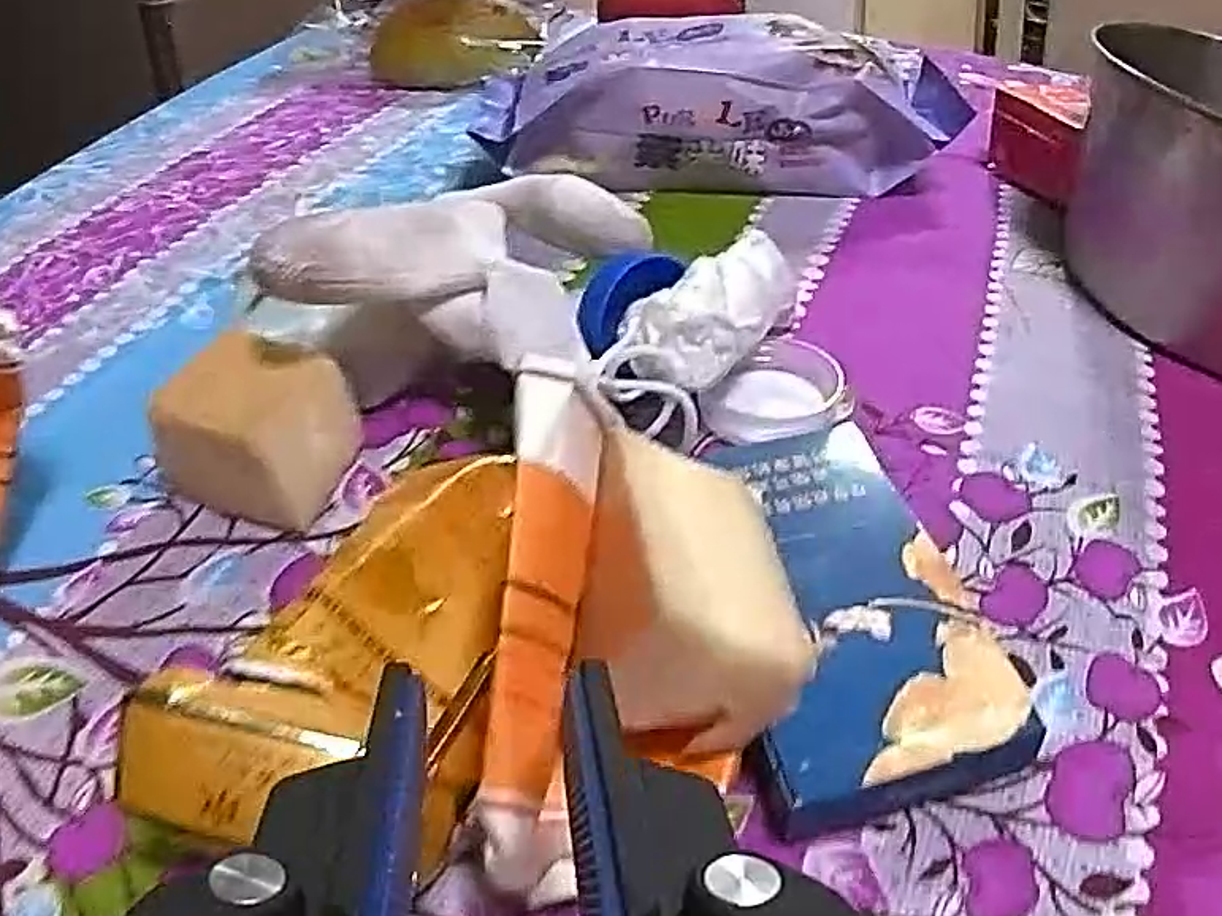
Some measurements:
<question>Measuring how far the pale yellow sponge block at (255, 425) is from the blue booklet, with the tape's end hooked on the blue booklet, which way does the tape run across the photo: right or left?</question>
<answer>left</answer>
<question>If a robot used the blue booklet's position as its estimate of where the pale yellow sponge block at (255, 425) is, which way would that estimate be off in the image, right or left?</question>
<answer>right</answer>
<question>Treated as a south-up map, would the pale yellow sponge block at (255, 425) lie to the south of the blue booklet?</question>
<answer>yes</answer>
